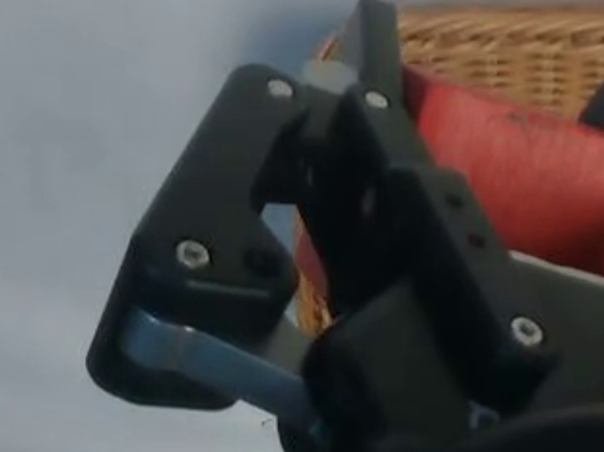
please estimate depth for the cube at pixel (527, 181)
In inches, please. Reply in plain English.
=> The z-distance from the camera to the cube at pixel (527, 181) is 7.6 inches.
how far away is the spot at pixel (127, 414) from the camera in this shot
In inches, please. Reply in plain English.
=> The distance from the camera to the spot at pixel (127, 414) is 25.3 inches.
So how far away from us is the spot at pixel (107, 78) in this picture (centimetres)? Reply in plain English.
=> The range from the camera to the spot at pixel (107, 78) is 50.2 centimetres.
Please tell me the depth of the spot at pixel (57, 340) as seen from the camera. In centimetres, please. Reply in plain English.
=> Relative to the camera, the spot at pixel (57, 340) sits at a depth of 60.2 centimetres.
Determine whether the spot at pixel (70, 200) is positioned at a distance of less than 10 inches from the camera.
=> no
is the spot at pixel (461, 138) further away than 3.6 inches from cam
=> yes
